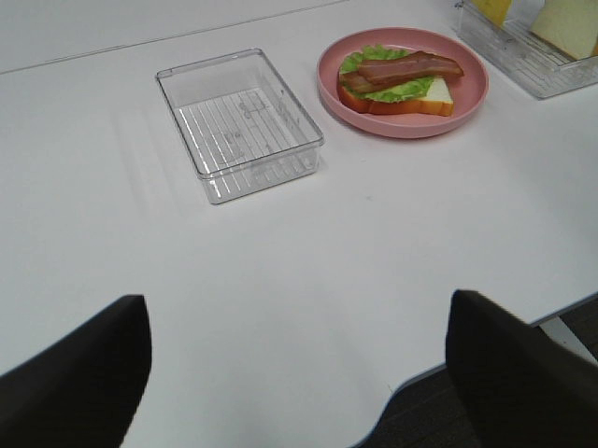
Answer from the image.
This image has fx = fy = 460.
Let me know the depth of the spot at pixel (588, 347).
112.4 centimeters.
The spot at pixel (504, 54) and the spot at pixel (16, 399): which of them is farther from the lens?
The spot at pixel (504, 54).
In this image, is the spot at pixel (36, 201) over 70 centimeters away from the camera?
No.
Say which is more distant from the camera: the spot at pixel (86, 354) or the spot at pixel (121, 78).
The spot at pixel (121, 78).
Can you tell how far the spot at pixel (249, 303) is from the camera?
39.8 centimeters.
Distance, the spot at pixel (36, 201) to the spot at pixel (16, 399)?
46.2 centimeters.
